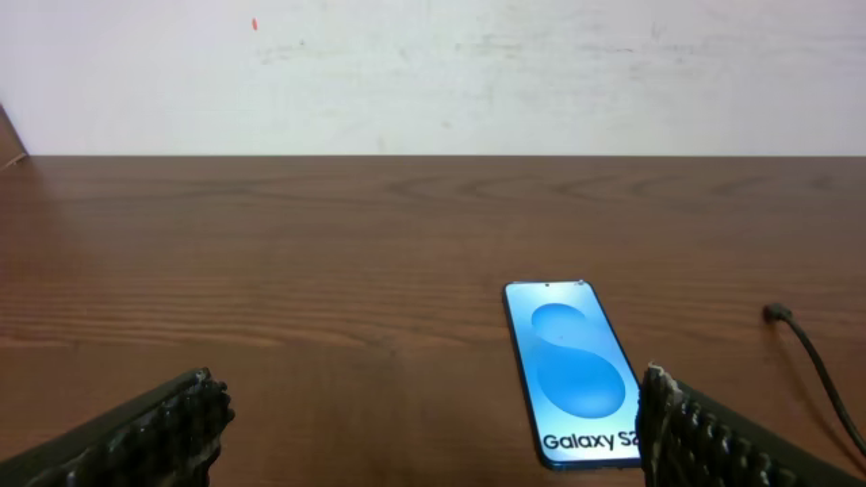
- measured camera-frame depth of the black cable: 13.5 inches
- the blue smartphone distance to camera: 11.0 inches
